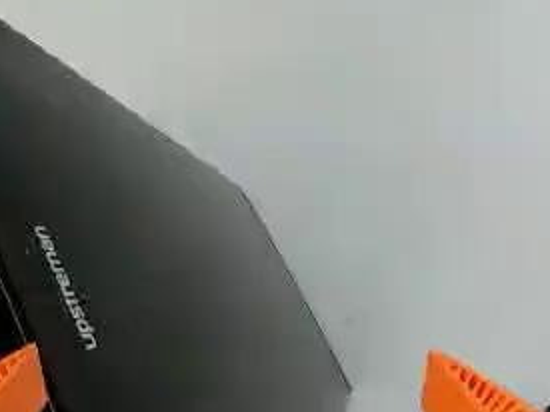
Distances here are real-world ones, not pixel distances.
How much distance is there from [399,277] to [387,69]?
405 millimetres

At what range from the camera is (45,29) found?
1171 mm

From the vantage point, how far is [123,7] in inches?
44.57

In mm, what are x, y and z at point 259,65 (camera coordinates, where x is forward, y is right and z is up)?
(1040, -36, 291)

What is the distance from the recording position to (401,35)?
991 millimetres

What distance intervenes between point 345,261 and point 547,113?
17.43 inches

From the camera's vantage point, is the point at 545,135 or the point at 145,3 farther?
the point at 145,3

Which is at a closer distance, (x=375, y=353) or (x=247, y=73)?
(x=375, y=353)

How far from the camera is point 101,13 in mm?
1142

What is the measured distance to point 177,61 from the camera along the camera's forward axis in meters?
1.082

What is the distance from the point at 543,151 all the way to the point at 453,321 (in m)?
0.343

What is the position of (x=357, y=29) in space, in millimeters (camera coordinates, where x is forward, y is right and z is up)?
(1011, 160, 347)

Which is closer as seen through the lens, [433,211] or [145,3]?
[433,211]

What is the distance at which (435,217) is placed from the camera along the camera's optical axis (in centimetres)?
92.3

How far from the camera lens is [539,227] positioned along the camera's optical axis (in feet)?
2.909

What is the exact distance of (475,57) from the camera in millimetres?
957

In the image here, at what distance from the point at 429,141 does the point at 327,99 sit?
8.44 inches
